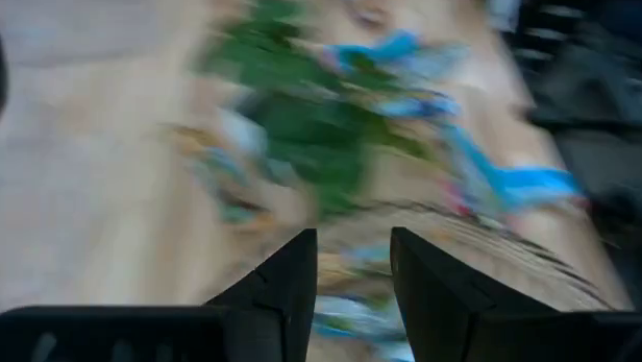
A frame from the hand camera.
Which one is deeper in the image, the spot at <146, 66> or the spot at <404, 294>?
The spot at <146, 66>.

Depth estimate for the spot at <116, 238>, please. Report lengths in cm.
27.5 cm.

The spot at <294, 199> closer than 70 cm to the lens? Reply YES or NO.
YES.

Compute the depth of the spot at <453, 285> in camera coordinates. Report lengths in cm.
6.7 cm.

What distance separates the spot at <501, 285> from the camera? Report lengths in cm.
6.7 cm.

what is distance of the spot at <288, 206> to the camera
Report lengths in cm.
31.3 cm.

